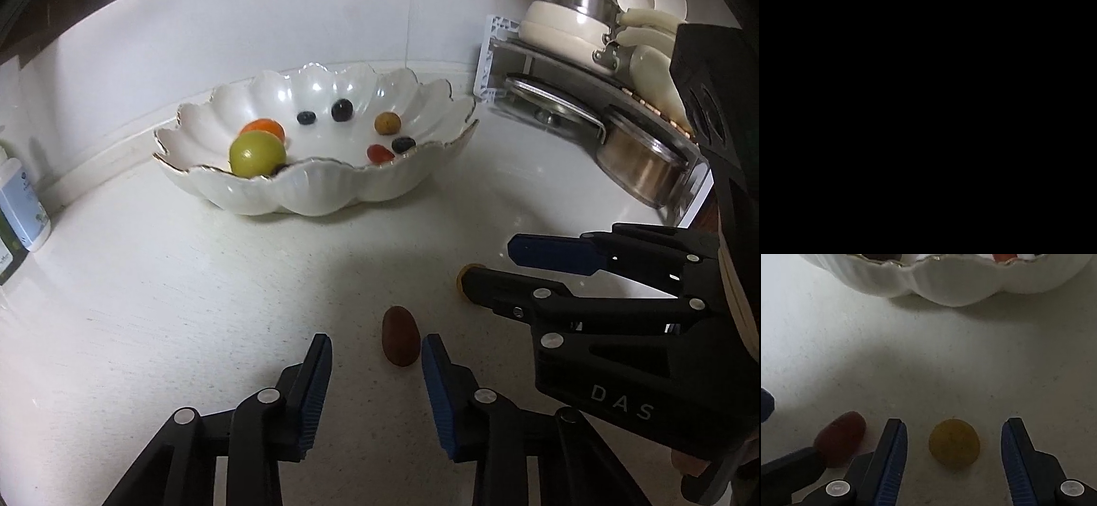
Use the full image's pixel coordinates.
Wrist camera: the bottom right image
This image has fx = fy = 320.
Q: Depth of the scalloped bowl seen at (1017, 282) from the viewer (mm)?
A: Around 165 millimeters.
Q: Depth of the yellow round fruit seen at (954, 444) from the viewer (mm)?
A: Around 136 millimeters.
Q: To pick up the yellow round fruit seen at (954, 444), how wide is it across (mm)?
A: I'd estimate 24 millimeters.
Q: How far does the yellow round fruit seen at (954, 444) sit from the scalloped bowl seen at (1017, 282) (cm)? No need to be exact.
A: The distance is about 9 centimeters.
